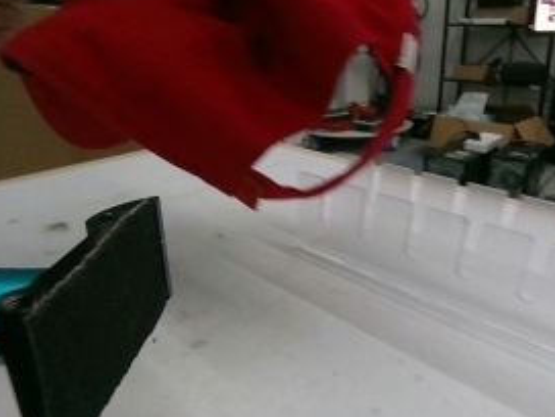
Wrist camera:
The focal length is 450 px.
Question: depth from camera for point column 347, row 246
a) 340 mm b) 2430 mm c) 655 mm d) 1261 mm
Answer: a

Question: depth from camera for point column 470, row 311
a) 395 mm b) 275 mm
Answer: b

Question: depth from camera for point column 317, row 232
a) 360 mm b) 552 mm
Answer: a

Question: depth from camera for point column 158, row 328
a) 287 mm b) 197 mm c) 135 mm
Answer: a

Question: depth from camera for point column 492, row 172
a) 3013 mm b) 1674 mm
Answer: b

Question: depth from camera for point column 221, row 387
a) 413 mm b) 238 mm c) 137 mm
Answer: b

